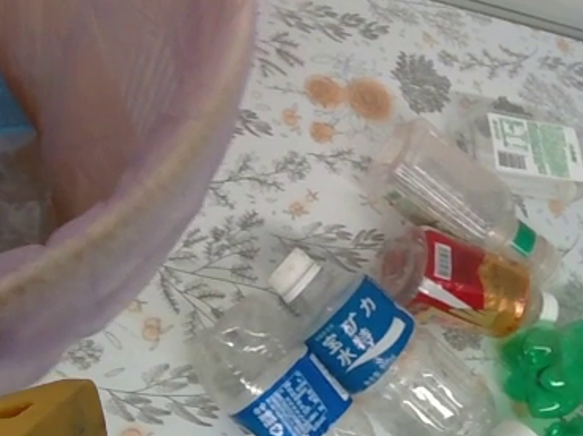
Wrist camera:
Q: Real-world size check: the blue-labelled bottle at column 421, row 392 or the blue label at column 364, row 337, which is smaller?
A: The blue label.
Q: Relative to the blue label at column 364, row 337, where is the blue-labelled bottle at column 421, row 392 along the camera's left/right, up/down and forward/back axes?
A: Right by 3.4cm / down by 3.5cm / forward by 0.7cm.
